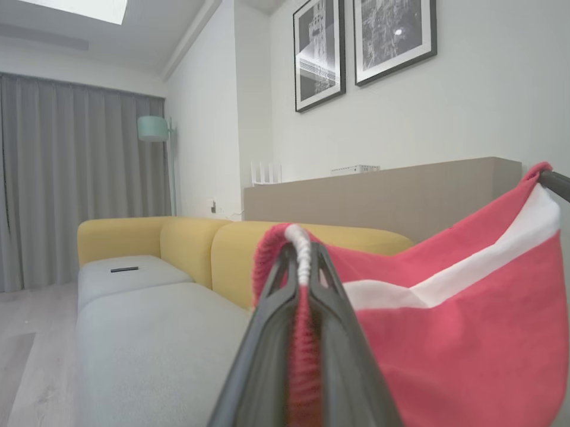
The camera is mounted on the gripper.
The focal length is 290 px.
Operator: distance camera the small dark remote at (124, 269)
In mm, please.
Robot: About 1832 mm.
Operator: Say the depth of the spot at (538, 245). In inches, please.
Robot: Close to 6.9 in.
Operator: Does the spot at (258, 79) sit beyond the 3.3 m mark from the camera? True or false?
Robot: False.
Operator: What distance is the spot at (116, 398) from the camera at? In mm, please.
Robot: 619 mm from the camera.
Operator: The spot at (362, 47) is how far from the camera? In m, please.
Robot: Estimated at 1.446 m.
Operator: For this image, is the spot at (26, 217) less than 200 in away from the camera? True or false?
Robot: True.
